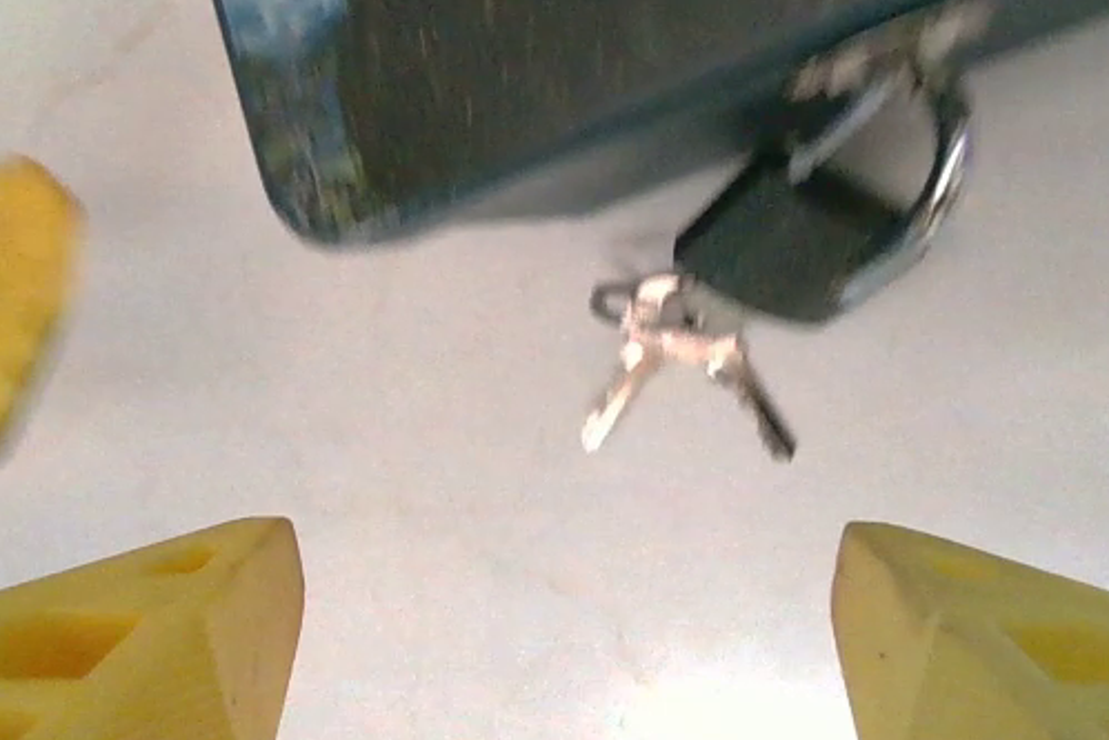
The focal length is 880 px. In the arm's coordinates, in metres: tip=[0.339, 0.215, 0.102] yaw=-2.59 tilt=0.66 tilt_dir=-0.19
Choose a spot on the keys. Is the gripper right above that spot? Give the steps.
Keys: pixel (685, 354)
Going straight down, the gripper lands at: (790, 413)
Error right in the picture ≈ -0.022 m
Error up in the picture ≈ 0.010 m
Picture right, in the arm's axes = (cos(yaw), sin(yaw)) = (cos(-2.59), sin(-2.59)) = (-0.852, -0.524)
Picture up, in the arm's axes = (-sin(yaw), cos(yaw)) = (0.524, -0.852)
Move = error right * picture right + error up * picture up = -0.022 * (-0.852, -0.524) + 0.010 * (0.524, -0.852) = (0.024, 0.003) m
Goal = tip + move = (0.339, 0.215) + (0.024, 0.003) = (0.363, 0.218) m
Length of the move = sqrt(0.024^2 + 0.003^2) = 0.024 m
Lined up (within 0.02 m)? 0.024 >= 0.02, so no
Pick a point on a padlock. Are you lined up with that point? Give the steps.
Padlock: pixel (805, 245)
Going straight down, the gripper lands at: (790, 413)
Error right in the picture ≈ 0.007 m
Error up in the picture ≈ 0.033 m
Picture right, in the arm's axes = (cos(yaw), sin(yaw)) = (cos(-2.59), sin(-2.59)) = (-0.852, -0.524)
Picture up, in the arm's axes = (-sin(yaw), cos(yaw)) = (0.524, -0.852)
Move = error right * picture right + error up * picture up = 0.007 * (-0.852, -0.524) + 0.033 * (0.524, -0.852) = (0.011, -0.032) m
Goal = tip + move = (0.339, 0.215) + (0.011, -0.032) = (0.350, 0.183) m
Length of the move = sqrt(0.011^2 + (-0.032)^2) = 0.034 m
Lined up (within 0.02 m)? 0.034 >= 0.02, so no
